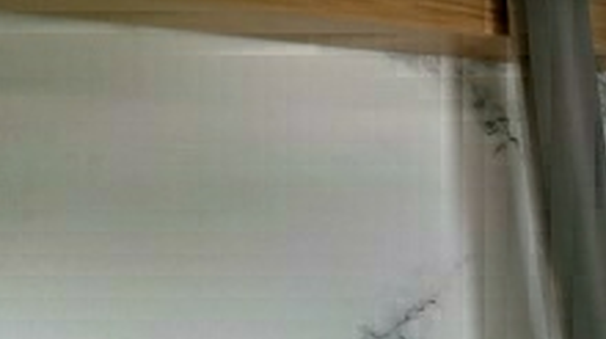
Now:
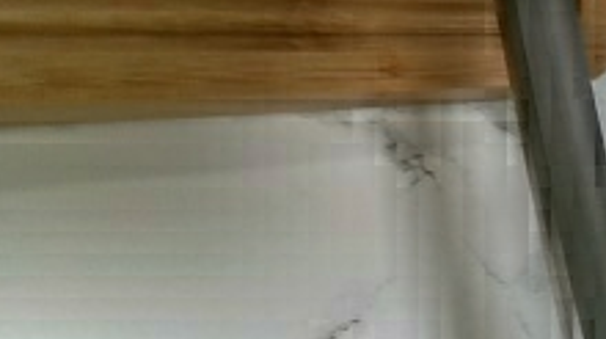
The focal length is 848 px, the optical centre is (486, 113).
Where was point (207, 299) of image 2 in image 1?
[278, 259]
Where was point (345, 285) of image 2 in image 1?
[425, 258]
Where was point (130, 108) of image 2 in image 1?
[221, 13]
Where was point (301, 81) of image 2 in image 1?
[414, 10]
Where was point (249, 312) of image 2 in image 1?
[322, 280]
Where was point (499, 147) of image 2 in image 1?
hidden
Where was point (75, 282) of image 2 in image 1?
[128, 223]
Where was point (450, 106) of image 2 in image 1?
hidden
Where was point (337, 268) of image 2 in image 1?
[417, 238]
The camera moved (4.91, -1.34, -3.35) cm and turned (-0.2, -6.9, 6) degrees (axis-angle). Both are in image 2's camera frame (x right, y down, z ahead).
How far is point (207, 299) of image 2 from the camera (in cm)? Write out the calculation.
In image 1: (278, 259)
Lens distortion: small
With the camera's turn undone = (278, 259) rotated by (0.2, 6.9, -6) degrees = (399, 268)
Disparity in x = 399 - 207 = 192 px
Pixels from centre = 399 - 486 = -87 px
Depth = (focal length * move right - pixels from centre * move ahead) / disparity = (848 * 4.91 - (-87) * (-3.35)) / 192 = (4163.68 - 291.45) / 192 = 3872.23 / 192 = 20.2 cm
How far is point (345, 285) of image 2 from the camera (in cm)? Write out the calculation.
In image 1: (425, 258)
Lens distortion: small
With the camera's turn undone = (425, 258) rotated by (0.2, 6.9, -6) degrees = (542, 255)
Disparity in x = 542 - 345 = 197 px
Pixels from centre = 542 - 486 = 56 px
Depth = (focal length * move right - pixels from centre * move ahead) / disparity = (848 * 4.91 - 56 * (-3.35)) / 197 = (4163.68 - (-187.6)) / 197 = 4351.28 / 197 = 22.1 cm
